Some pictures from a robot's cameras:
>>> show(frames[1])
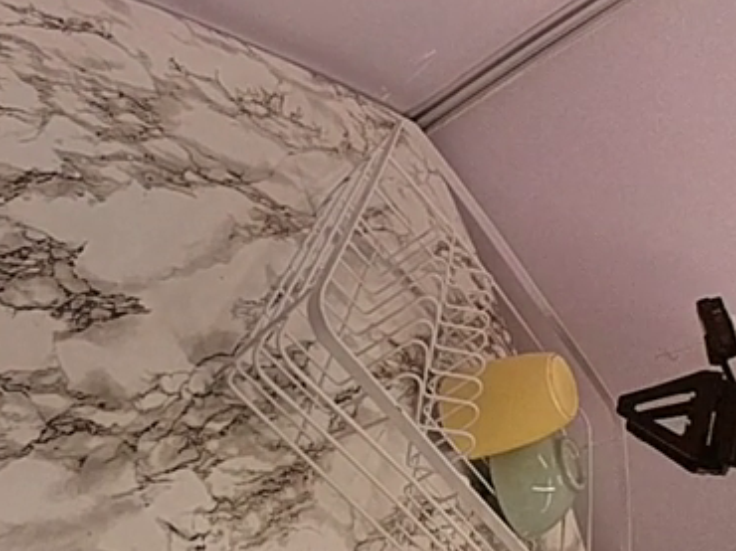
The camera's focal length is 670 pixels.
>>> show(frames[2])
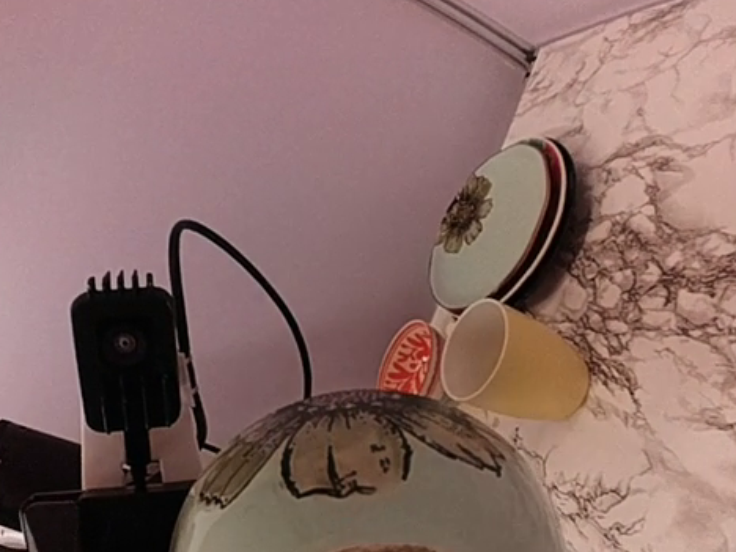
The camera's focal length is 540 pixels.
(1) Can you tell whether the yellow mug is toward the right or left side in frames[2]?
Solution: Right
